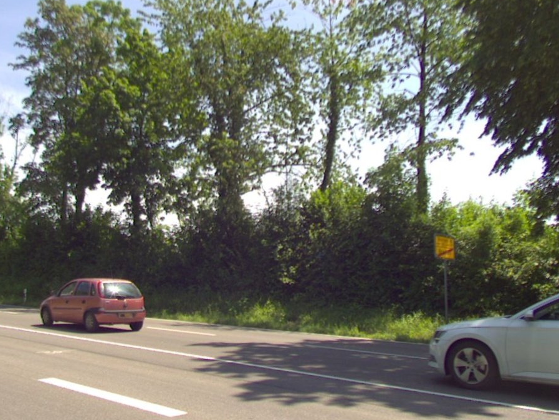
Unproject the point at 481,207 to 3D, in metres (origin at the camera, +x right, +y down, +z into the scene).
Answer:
(7.66, -0.04, 25.14)

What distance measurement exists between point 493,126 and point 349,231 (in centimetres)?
1274

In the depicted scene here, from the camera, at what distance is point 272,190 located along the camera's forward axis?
2934cm

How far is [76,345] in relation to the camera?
12.9m

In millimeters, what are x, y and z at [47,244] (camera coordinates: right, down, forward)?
(-15258, 2166, 39470)

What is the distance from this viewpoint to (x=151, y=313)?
15031mm

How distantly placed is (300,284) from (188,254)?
23.1 ft

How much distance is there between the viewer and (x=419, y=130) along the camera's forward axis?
26.0 metres

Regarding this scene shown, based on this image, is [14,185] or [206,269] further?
[14,185]

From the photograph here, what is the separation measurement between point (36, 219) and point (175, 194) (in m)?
14.6

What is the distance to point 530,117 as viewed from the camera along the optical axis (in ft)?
50.5

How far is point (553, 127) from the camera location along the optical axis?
55.7ft

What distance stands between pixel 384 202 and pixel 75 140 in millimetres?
19342

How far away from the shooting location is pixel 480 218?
24240 mm

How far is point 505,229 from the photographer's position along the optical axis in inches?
870

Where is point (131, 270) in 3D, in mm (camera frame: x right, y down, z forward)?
(-8109, 3205, 33258)

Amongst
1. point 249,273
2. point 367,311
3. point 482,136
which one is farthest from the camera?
point 249,273

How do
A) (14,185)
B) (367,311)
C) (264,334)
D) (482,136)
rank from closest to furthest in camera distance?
1. (482,136)
2. (264,334)
3. (367,311)
4. (14,185)

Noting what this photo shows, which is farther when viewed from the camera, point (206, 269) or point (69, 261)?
point (69, 261)

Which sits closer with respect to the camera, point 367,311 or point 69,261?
point 367,311

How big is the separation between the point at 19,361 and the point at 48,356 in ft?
2.20

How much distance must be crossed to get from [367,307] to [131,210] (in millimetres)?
15966

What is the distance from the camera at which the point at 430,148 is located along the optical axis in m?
21.5
